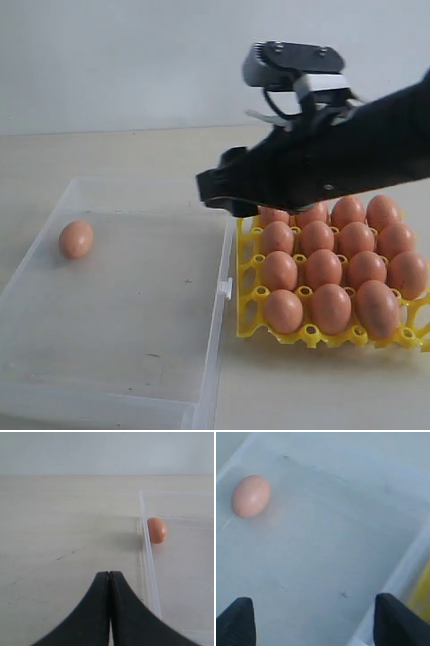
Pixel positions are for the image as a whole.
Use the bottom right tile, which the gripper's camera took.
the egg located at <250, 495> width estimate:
4.4cm.
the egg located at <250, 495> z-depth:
34.8cm.
